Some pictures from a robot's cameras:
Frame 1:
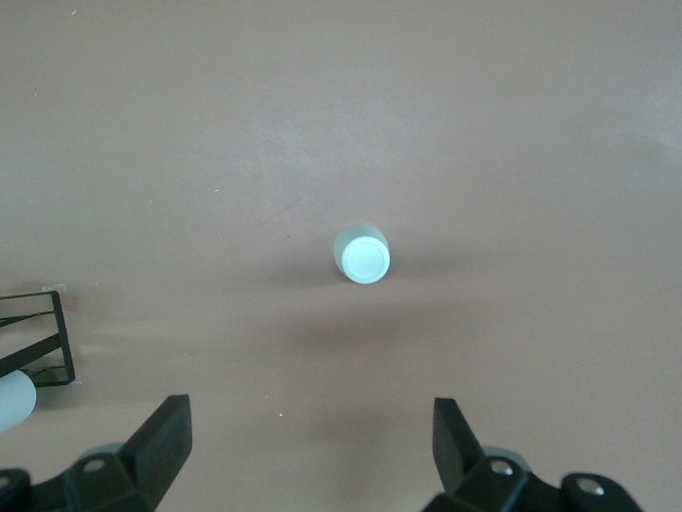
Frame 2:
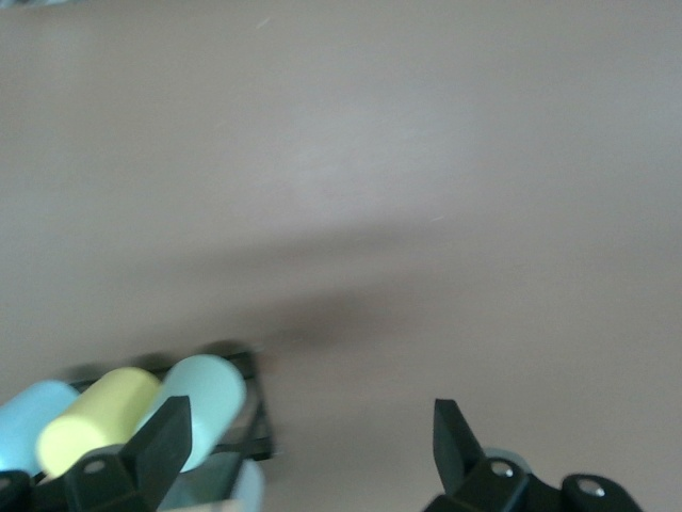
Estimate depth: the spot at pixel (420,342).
0.48 m
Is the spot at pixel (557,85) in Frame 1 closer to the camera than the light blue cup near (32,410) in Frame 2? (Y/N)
N
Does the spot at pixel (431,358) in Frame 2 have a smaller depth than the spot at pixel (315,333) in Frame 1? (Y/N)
Y
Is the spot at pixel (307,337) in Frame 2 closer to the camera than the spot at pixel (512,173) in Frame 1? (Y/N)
Y
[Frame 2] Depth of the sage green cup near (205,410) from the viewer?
0.34 m
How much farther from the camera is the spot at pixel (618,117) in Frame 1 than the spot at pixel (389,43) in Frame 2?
0.11 m
